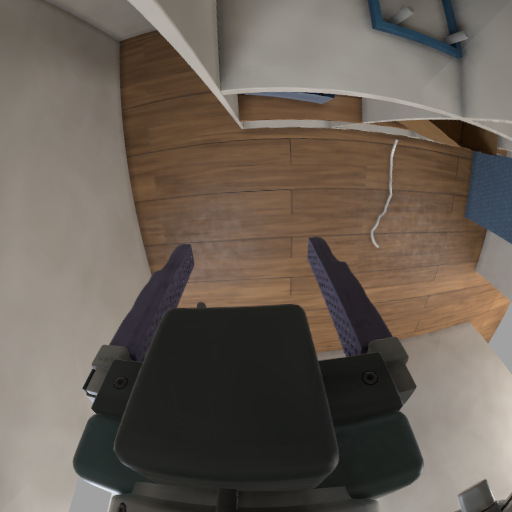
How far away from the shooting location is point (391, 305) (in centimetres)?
166.6

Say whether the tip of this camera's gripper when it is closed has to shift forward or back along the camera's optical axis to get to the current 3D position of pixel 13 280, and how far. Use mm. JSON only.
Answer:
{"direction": "forward", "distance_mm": 287}

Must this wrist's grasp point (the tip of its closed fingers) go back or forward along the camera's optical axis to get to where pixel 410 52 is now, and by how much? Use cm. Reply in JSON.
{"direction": "forward", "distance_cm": 6.8}

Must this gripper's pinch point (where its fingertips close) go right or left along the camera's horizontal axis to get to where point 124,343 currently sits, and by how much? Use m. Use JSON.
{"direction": "left", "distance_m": 0.046}

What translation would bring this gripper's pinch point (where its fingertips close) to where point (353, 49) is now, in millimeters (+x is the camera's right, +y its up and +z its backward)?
(149, 303, -78)

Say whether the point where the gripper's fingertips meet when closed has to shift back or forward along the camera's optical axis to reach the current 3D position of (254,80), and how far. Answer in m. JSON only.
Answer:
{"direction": "forward", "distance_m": 0.107}

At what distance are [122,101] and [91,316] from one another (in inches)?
44.63

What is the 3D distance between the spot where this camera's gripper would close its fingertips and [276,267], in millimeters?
1336

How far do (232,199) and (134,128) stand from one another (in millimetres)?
702

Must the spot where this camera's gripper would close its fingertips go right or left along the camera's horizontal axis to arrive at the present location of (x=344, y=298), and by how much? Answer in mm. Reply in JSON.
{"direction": "right", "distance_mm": 43}

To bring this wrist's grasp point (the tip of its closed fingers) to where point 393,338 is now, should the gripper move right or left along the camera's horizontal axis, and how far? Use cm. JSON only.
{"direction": "right", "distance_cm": 5.4}

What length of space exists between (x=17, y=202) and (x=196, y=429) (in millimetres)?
863

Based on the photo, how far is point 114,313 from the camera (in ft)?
3.37

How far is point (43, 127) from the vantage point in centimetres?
52.7

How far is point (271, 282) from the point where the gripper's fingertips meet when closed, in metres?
1.39

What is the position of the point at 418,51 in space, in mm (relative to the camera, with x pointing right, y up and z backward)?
(269, 338, -233)

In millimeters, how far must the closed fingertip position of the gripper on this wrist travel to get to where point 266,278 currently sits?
1372

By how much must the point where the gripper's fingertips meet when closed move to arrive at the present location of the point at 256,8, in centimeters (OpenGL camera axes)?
(0.5, 35.4, -5.1)

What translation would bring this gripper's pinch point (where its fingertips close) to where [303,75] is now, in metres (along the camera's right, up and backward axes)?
(0.071, 0.251, -0.103)

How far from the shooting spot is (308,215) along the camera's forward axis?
53.08 inches
